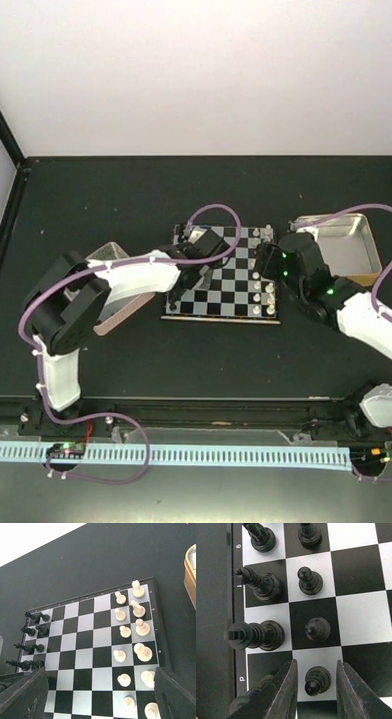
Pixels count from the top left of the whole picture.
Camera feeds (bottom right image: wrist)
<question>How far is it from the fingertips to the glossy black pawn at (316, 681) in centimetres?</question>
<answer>Roughly 2.4 cm</answer>
